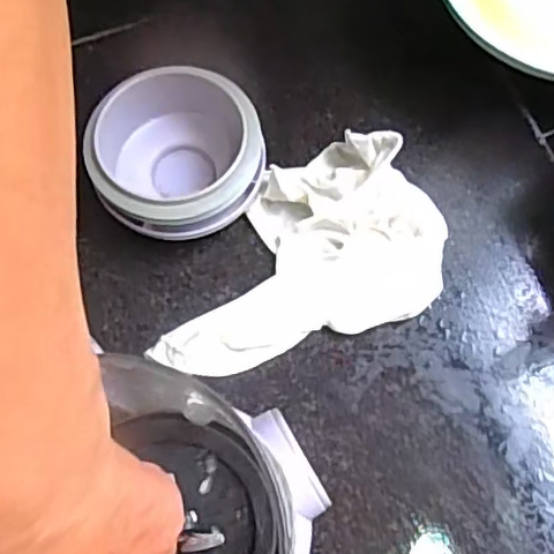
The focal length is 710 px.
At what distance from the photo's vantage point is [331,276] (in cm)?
48.2

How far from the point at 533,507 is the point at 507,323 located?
0.122 meters

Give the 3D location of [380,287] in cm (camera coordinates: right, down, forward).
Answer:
(7.0, 0.7, 47.3)

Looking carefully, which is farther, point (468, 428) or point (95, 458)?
point (468, 428)

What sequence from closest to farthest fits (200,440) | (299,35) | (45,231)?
(45,231) → (200,440) → (299,35)

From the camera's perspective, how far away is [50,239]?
0.597 feet

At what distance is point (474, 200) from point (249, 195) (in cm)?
16.7

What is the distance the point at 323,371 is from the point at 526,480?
15.1 cm

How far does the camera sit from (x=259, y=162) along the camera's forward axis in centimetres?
47.9

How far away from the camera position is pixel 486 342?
48.0 cm

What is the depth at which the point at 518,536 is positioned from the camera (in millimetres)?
443

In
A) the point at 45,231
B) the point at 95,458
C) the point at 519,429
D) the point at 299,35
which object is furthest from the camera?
the point at 299,35

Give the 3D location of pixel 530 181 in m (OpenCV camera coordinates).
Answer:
(0.188, -0.071, 0.511)

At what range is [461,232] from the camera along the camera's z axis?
1.658 ft

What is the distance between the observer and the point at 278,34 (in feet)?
1.916

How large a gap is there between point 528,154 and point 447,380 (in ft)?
0.601

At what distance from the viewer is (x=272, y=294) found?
0.487 meters

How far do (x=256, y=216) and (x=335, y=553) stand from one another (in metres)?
0.232

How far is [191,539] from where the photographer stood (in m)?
0.328

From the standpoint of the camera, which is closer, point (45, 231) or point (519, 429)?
point (45, 231)

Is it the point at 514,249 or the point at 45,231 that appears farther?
the point at 514,249

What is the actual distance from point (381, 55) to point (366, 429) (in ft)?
1.078

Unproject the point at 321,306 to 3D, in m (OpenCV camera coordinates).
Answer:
(0.031, 0.020, 0.480)
